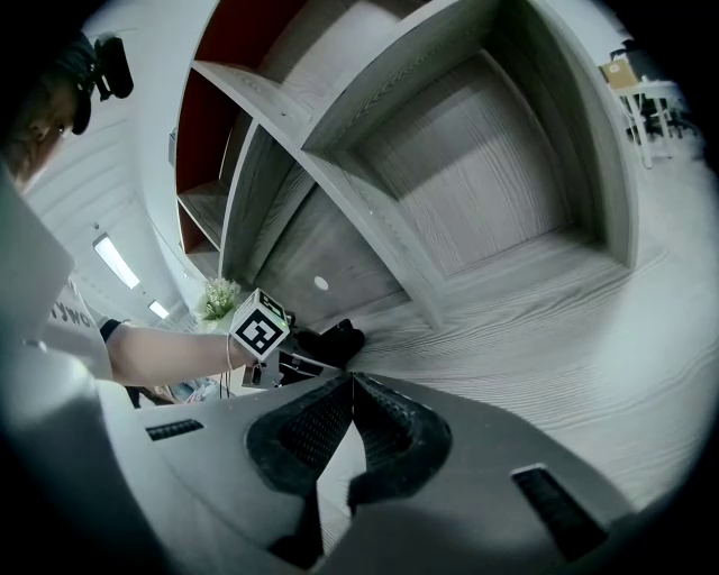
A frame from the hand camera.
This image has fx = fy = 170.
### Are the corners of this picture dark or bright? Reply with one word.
Dark

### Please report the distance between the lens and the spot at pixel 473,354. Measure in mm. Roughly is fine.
150 millimetres

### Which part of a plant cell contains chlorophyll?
The chloroplast

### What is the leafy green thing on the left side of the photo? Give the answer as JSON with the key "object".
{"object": "plant"}

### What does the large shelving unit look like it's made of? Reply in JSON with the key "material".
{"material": "wood or wood-effect board"}

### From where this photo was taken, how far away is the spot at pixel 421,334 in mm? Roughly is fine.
228 millimetres

